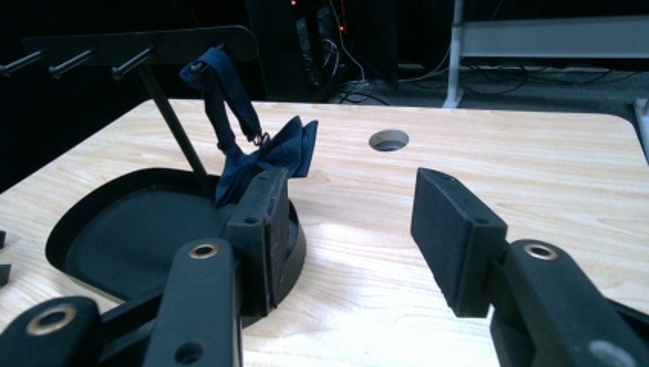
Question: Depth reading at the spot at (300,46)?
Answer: Maybe 1.66 m.

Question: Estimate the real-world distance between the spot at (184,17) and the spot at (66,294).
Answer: Straight line: 1.33 m.

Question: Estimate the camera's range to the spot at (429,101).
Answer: Close to 1.73 m.

